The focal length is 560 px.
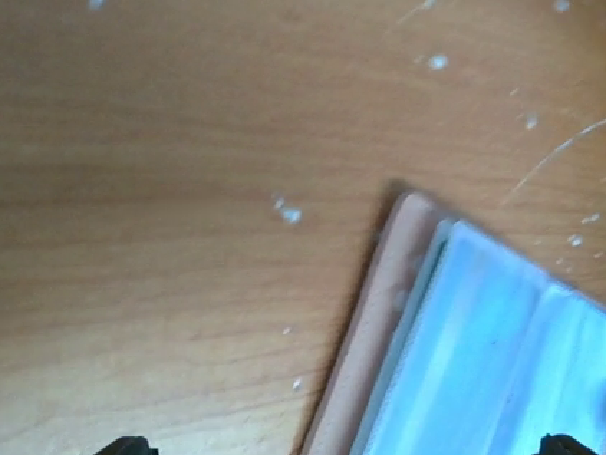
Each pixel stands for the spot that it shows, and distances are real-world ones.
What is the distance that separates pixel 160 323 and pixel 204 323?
1.2 centimetres

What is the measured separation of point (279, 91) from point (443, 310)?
3.20 inches

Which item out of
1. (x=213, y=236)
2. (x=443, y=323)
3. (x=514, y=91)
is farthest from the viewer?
(x=514, y=91)

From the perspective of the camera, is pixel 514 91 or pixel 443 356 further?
pixel 514 91

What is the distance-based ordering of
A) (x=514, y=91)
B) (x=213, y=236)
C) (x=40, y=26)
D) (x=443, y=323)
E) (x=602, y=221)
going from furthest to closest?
(x=602, y=221), (x=514, y=91), (x=443, y=323), (x=213, y=236), (x=40, y=26)

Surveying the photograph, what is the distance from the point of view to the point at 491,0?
7.66 inches

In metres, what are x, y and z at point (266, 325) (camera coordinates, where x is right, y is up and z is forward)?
(-0.010, -0.028, 0.159)

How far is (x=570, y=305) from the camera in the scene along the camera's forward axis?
0.212m

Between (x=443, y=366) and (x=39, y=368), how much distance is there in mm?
115

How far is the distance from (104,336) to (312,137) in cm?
7.7

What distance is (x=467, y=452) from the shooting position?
7.41 inches

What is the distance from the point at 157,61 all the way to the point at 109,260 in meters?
0.050

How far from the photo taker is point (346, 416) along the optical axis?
0.548 feet

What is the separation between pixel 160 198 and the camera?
0.143 metres

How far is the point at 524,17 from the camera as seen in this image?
0.666 ft

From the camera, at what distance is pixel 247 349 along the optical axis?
0.514 feet

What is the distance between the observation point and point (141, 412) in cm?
14.3

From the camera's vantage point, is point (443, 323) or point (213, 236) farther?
point (443, 323)

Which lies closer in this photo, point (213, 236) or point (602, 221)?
point (213, 236)

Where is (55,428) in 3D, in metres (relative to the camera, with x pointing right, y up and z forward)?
(-0.059, -0.048, 0.133)

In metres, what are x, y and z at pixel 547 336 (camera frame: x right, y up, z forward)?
(0.093, -0.041, 0.206)

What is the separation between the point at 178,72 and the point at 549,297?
152 millimetres

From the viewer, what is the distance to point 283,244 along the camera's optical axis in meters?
0.160
